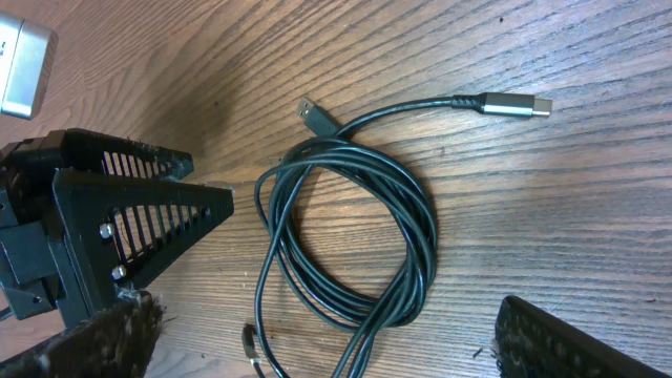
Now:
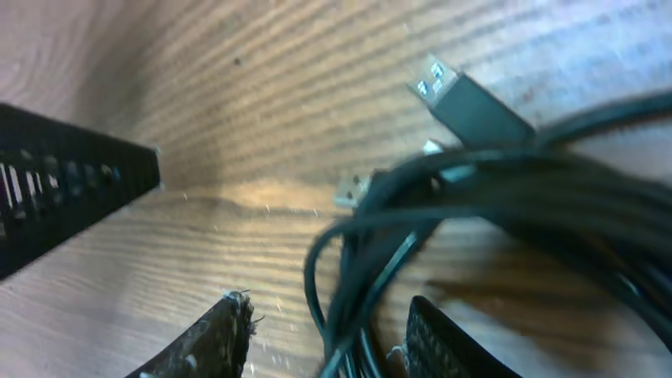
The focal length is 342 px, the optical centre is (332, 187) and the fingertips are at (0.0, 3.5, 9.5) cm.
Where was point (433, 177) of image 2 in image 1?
[303, 150]
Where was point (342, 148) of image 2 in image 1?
[274, 145]
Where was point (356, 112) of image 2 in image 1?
[277, 127]
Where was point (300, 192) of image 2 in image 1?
[257, 171]
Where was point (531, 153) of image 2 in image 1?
[328, 139]
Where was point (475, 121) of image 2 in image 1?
[319, 126]
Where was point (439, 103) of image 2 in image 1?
[306, 119]
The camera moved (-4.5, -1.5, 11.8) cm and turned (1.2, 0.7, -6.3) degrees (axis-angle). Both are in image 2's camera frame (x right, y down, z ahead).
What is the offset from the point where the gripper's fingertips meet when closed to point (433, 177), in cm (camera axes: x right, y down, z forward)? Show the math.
In image 1: (303, 150)
Lens distortion: small
With the camera's turn undone = (303, 150) rotated by (-1.2, -0.7, 6.3) degrees = (303, 154)
Parallax in x = 303 - 433 = -130 px
Pixels from centre = 303 - 332 = -29 px
Depth = (focal length * move right - pixels from centre * move ahead) / parallax = (342 * (-4.5) - (-29) * 11.8) / (-130) = (-1539 - (-342.2)) / (-130) = -1196.8 / (-130) = 9.2 cm
Right of the camera = (x - centre x) * depth / focal length = (433 - 332) * 9.2 / 342 = 2.7 cm
Down from the camera = (y - centre y) * depth / focal length = (177 - 187) * 9.2 / 342 = -0.3 cm
From the fingertips = (right, down, depth) - fingertips = (2.7, -0.3, 9.2) - (0.0, 3.5, 9.5) = (2.7, -3.8, -0.3) cm
Would the fingertips close on that exact spot? no
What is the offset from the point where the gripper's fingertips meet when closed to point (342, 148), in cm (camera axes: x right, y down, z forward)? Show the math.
In image 1: (274, 145)
Lens distortion: small
With the camera's turn undone = (274, 145) rotated by (-1.2, -0.7, 6.3) degrees = (274, 146)
Parallax in x = 274 - 342 = -68 px
Pixels from centre = 274 - 332 = -58 px
Depth = (focal length * move right - pixels from centre * move ahead) / parallax = (342 * (-4.5) - (-58) * 11.8) / (-68) = (-1539 - (-684.4)) / (-68) = -854.6 / (-68) = 12.6 cm
Right of the camera = (x - centre x) * depth / focal length = (342 - 332) * 12.6 / 342 = 0.4 cm
Down from the camera = (y - centre y) * depth / focal length = (148 - 187) * 12.6 / 342 = -1.4 cm
From the fingertips = (right, down, depth) - fingertips = (0.4, -1.4, 12.6) - (0.0, 3.5, 9.5) = (0.4, -4.9, 3.1) cm
Would the fingertips close on that exact spot? no
